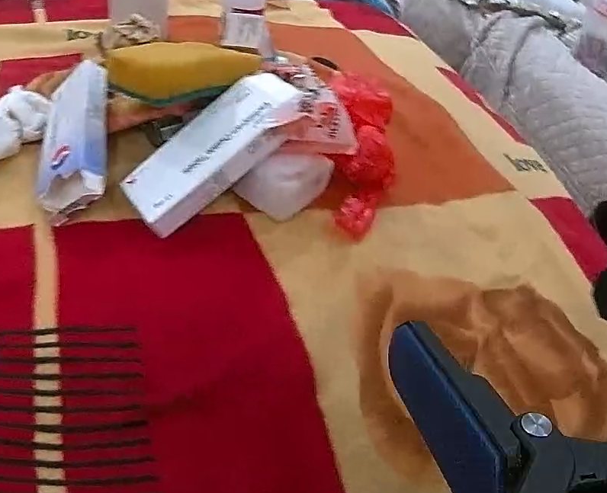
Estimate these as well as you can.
Q1. Estimate the depth separation of the point at (281, 331) relative to the point at (367, 476). (in millimeters) A rough figure will do. Answer in JSON.
A1. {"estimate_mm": 43}

Q2. Length of the straight line joining the point at (581, 239) and the point at (390, 44) in millimeters? A rough figure will do. Answer in JSON.
A2. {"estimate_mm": 359}

Q3. How do the point at (390, 44) and the point at (581, 239) compare, which is closer to the camera? Answer in JSON.
A3. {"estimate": "point at (581, 239)"}

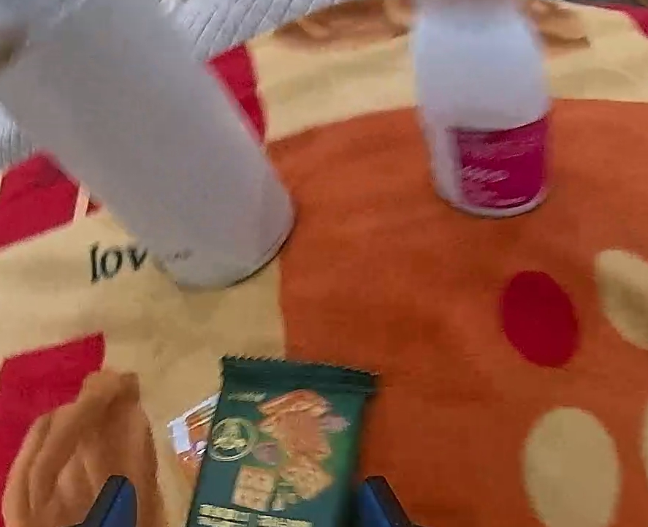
Q4. Length of the straight line joining the point at (158, 57) and the point at (356, 31) in millimeters? A rough figure will do. Answer in JSON.
A4. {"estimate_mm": 194}

Q5. How do the point at (356, 31) and the point at (158, 57) compare, which is closer to the camera? Answer in JSON.
A5. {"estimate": "point at (158, 57)"}

